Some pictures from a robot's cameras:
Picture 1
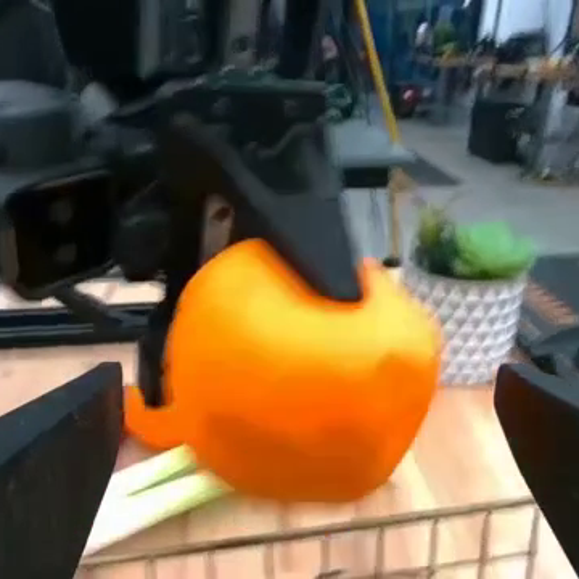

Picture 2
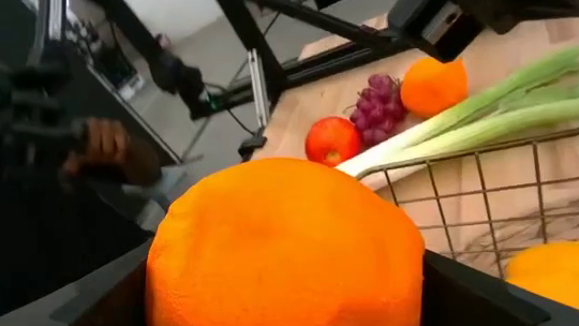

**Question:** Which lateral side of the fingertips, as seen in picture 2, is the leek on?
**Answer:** Right.

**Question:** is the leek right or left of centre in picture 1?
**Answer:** Left.

